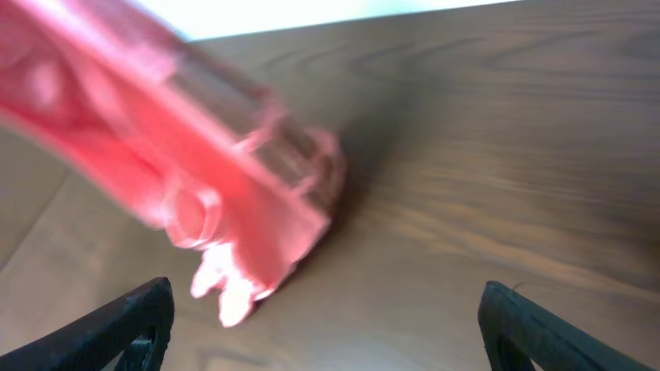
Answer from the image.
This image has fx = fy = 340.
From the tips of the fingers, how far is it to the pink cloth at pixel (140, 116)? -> My estimate: 21.7 centimetres.
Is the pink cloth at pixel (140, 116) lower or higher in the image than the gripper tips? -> The pink cloth at pixel (140, 116) is higher in the image.
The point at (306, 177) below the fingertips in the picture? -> No.
